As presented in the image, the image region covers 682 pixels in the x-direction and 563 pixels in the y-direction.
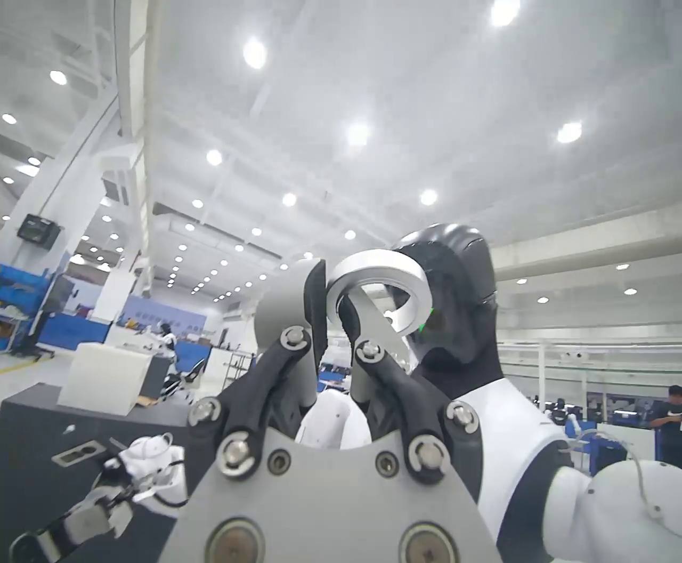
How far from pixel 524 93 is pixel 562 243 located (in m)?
3.177

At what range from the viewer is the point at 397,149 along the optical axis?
4.560 metres

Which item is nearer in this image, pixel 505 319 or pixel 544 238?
pixel 544 238

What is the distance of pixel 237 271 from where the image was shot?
8151mm

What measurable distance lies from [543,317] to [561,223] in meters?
2.861

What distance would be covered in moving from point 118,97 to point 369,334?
21.149 feet

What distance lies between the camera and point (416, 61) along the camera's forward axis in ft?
11.153

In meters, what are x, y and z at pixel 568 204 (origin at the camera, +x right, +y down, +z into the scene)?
(4.608, -1.568, 4.714)

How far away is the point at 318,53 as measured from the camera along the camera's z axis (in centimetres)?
350.9

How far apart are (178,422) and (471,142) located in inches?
208.14

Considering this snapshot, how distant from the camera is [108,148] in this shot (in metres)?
4.427

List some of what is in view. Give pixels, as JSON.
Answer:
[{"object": "large metal ring", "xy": [377, 295]}]

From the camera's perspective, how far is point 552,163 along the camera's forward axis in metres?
4.173

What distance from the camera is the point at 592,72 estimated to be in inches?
116.59

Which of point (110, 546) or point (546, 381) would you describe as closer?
point (110, 546)

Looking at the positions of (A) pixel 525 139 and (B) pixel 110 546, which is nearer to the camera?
(B) pixel 110 546

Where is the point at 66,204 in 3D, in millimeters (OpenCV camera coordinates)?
(-4950, -1499, 4394)

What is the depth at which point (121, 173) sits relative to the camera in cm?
513.6
